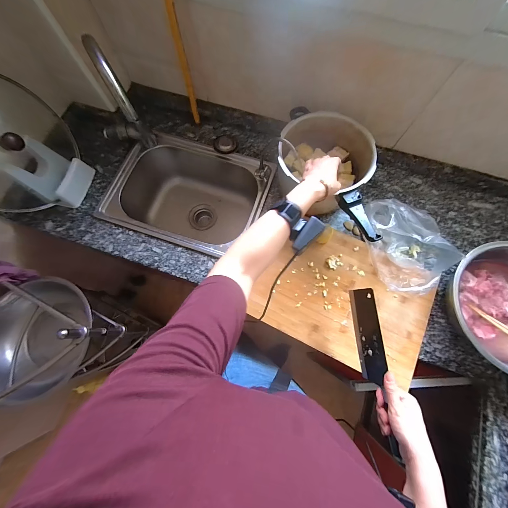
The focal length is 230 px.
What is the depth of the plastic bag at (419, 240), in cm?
58.9
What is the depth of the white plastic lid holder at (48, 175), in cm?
68.1
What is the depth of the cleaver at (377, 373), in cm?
47.1
